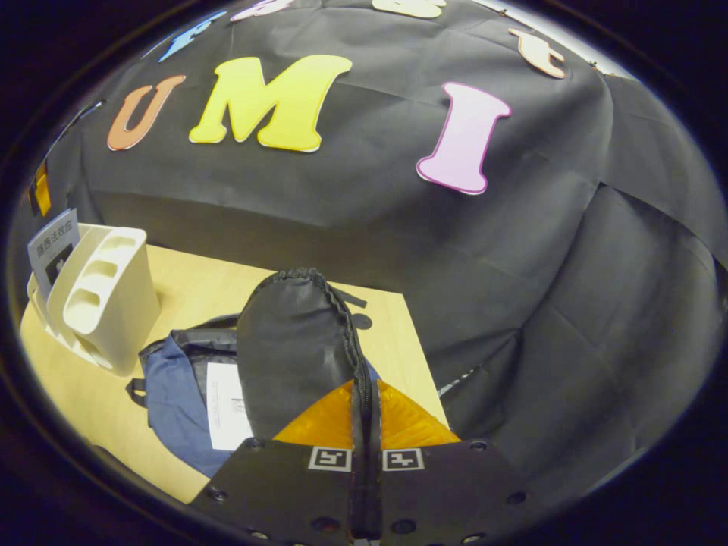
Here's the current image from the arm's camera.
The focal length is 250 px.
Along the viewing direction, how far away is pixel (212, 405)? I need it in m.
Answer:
0.282
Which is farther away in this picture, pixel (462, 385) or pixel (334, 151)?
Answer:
pixel (462, 385)
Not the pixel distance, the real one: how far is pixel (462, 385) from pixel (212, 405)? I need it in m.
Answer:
0.930
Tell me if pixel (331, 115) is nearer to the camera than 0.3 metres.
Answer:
no
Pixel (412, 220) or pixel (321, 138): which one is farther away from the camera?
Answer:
pixel (412, 220)
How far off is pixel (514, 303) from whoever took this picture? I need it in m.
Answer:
0.679
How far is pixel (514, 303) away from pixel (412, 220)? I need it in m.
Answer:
0.442
